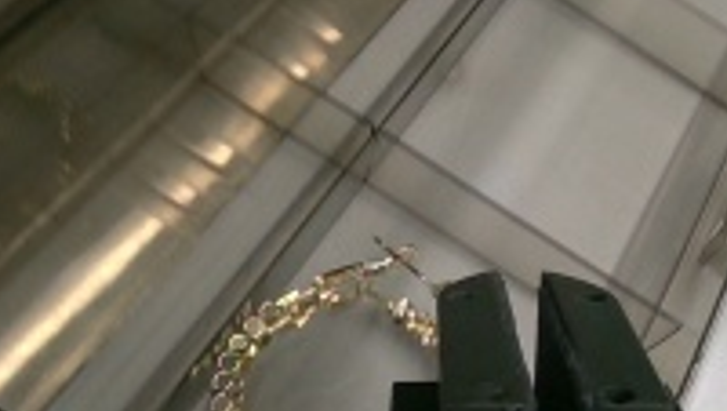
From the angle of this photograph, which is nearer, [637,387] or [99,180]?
[637,387]

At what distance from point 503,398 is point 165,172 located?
99mm

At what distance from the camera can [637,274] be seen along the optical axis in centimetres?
16.1

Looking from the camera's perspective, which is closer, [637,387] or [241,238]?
[637,387]

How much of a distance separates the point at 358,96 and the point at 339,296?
0.046 metres

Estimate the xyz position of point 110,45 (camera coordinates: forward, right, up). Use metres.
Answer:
(0.098, -0.029, 0.018)

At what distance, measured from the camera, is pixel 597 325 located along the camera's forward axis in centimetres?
8.7

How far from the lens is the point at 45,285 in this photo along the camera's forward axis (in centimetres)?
14.4

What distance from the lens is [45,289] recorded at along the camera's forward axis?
14.3 centimetres

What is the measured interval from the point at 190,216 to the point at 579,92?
3.60 inches

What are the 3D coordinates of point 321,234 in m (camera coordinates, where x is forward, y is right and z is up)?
(0.156, -0.008, -0.006)

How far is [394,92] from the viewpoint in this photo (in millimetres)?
174

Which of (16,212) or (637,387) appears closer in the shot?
(637,387)

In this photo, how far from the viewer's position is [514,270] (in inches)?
6.20

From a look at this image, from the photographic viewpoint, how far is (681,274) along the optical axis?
16.2cm

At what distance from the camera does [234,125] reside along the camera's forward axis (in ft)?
0.538

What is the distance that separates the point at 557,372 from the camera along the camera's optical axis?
85mm

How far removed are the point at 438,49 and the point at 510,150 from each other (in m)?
0.030

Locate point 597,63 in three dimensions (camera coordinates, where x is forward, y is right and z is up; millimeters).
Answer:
(187, 56, 34)

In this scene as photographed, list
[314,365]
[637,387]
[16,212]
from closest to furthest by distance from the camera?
[637,387], [16,212], [314,365]

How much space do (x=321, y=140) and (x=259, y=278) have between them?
0.033m

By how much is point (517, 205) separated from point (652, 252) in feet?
0.102

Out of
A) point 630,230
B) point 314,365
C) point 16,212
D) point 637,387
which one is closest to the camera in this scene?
point 637,387
